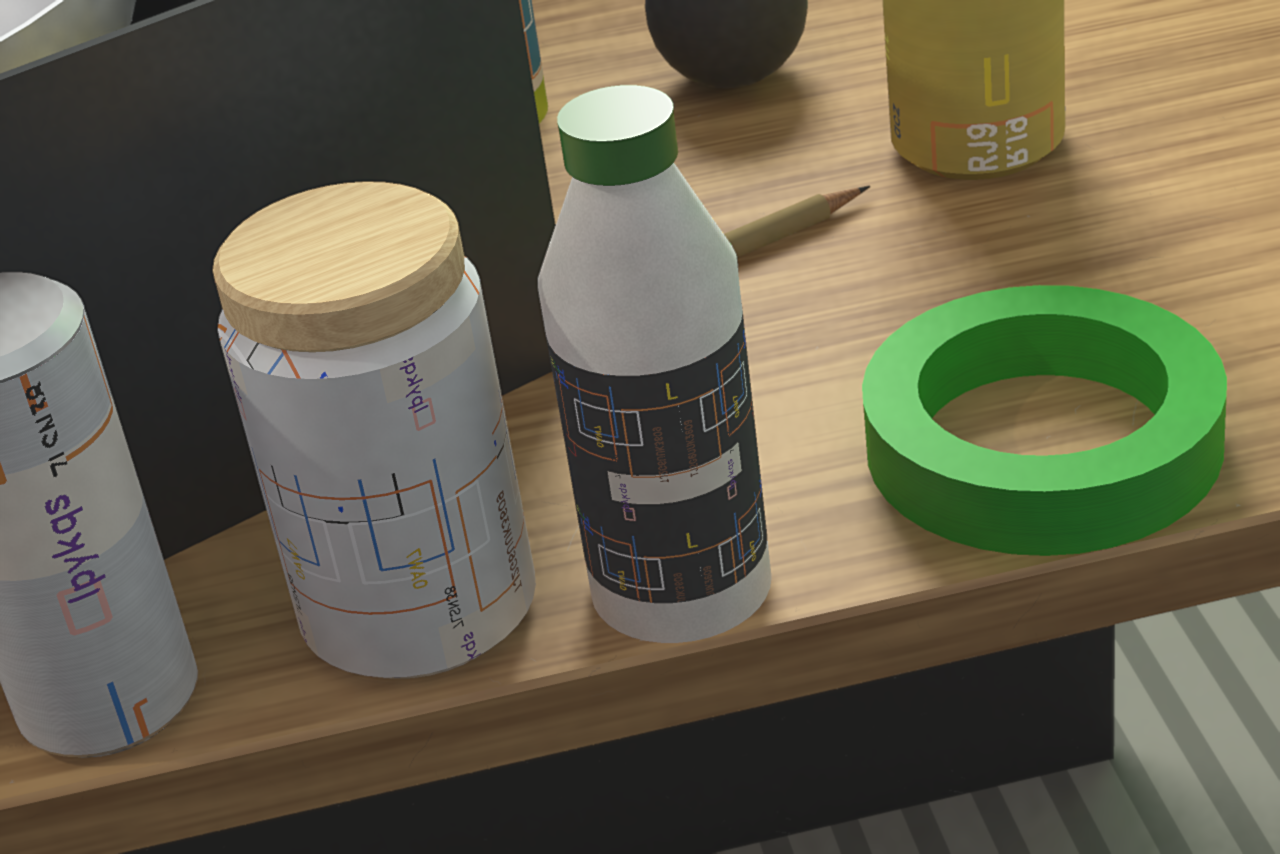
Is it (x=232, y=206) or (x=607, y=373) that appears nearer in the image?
(x=607, y=373)

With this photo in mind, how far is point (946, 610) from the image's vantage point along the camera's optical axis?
25.30 inches

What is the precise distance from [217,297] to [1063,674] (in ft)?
3.690

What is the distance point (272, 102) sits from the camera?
2.124 ft

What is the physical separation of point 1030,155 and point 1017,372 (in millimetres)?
132

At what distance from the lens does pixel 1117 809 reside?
1.689m

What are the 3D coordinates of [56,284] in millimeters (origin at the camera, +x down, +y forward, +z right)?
(-37, 574, -152)

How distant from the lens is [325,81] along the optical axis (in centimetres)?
65.5

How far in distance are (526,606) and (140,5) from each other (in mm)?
460

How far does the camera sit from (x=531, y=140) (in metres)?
0.709

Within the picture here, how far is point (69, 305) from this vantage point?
56.7cm

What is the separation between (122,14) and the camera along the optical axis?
2.559 ft

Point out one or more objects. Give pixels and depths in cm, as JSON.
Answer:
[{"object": "bottle", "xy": [652, 379], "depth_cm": 58.0}, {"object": "can", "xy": [77, 544], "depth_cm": 58.0}]

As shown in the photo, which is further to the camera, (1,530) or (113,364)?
(113,364)

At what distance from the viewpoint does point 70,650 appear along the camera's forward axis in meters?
0.596

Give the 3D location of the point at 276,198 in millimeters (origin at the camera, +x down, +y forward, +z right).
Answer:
(-69, 662, -110)

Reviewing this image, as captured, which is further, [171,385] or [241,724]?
[171,385]

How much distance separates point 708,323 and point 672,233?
0.027 m
